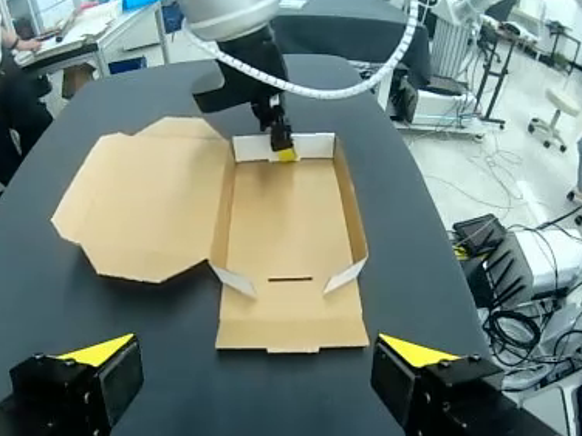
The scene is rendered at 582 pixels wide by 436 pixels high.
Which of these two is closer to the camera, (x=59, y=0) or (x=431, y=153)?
(x=431, y=153)

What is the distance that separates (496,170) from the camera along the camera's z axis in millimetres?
1656

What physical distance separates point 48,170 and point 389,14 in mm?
1340

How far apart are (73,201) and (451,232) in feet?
4.636

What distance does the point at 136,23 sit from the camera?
137.3 cm

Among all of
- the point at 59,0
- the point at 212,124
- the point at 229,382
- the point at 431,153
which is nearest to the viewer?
the point at 229,382

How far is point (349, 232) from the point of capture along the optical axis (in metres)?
0.371

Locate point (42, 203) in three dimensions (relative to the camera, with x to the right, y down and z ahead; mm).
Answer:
(-385, -27, 401)

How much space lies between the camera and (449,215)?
1.415 m

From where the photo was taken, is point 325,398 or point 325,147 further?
point 325,147

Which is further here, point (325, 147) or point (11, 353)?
point (325, 147)

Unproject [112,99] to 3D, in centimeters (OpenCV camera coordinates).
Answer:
(-38.8, -26.9, 60.9)

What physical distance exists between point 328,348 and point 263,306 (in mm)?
76

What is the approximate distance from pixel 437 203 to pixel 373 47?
77.4cm

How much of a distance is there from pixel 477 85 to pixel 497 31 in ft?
2.417

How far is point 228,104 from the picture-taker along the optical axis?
13.82 inches

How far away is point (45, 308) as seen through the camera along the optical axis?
0.290 m

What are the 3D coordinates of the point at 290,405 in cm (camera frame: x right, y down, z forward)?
(0.3, 16.2, 24.9)

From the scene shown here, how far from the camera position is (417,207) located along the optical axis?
407mm

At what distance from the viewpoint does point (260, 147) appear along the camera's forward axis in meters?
0.440

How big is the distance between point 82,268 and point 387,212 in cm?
38.2

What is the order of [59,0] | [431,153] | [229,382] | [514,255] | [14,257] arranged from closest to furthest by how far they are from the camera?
[229,382] → [14,257] → [514,255] → [431,153] → [59,0]

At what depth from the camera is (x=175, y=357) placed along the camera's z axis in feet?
0.890
